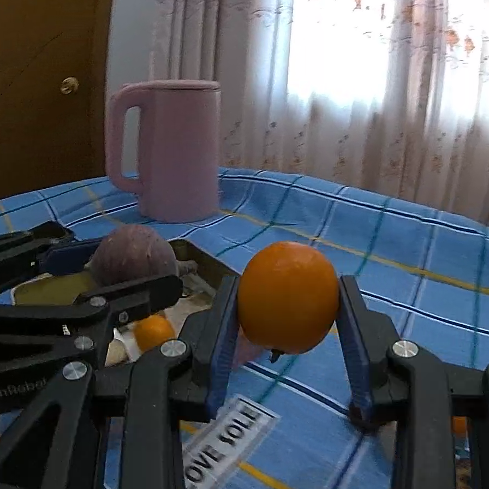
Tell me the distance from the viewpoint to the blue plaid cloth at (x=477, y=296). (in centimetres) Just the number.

34.8

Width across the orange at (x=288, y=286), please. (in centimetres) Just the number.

3.3

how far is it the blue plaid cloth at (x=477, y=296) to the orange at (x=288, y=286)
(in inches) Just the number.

13.8

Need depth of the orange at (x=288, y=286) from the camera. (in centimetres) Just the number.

10.2

